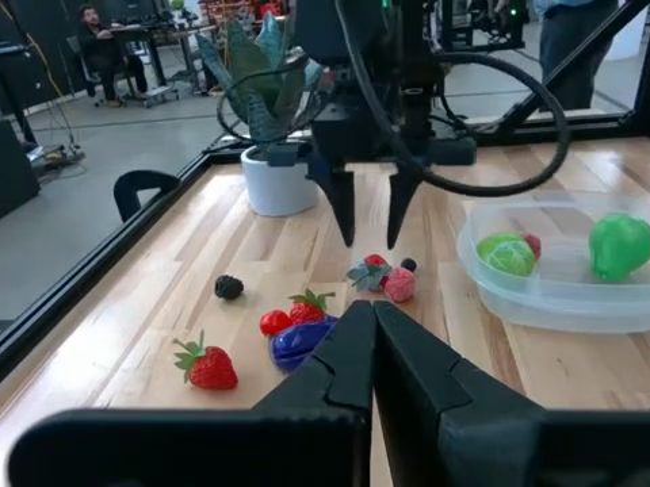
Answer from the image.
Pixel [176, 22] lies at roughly 4537 millimeters from the camera.
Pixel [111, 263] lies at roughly 498 millimeters from the camera.
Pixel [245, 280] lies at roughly 432 millimeters from the camera.
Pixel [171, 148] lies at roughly 3987 millimeters from the camera.
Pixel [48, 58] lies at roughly 4173 millimeters from the camera.
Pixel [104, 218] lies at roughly 2899 millimeters from the camera.
